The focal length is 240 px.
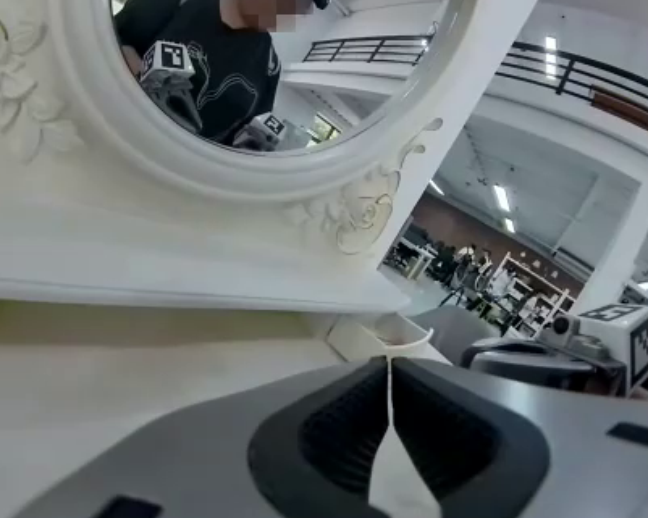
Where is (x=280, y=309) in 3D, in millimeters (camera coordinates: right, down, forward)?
(-45, 51, 256)

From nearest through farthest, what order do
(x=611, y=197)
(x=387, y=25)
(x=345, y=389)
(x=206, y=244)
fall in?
(x=345, y=389) < (x=206, y=244) < (x=611, y=197) < (x=387, y=25)

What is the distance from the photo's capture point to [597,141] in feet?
3.789

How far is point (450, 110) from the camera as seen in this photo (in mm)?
373

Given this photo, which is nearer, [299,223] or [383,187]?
[299,223]

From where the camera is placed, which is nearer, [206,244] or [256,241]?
[206,244]

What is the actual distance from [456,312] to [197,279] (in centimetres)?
100.7

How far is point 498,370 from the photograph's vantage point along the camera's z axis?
0.438 ft

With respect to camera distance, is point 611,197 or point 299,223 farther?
point 611,197

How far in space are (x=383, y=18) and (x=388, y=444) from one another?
19.257 feet

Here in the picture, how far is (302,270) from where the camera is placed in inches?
13.71

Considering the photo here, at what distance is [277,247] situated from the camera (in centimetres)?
35.6

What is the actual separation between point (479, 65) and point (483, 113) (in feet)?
7.815

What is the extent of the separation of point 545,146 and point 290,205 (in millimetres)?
2794

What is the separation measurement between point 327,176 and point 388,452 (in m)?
0.345

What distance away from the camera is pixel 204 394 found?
8.53 inches

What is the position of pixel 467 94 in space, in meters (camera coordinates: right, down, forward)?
(0.296, -0.362, 0.394)

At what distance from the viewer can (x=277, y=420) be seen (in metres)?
0.063

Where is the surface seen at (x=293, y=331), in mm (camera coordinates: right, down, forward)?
(-47, 107, 365)

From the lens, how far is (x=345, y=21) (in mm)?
3986

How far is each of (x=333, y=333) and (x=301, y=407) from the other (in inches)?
12.29

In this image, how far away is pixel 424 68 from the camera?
0.318 m

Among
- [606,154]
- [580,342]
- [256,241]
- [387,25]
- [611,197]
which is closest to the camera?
[580,342]
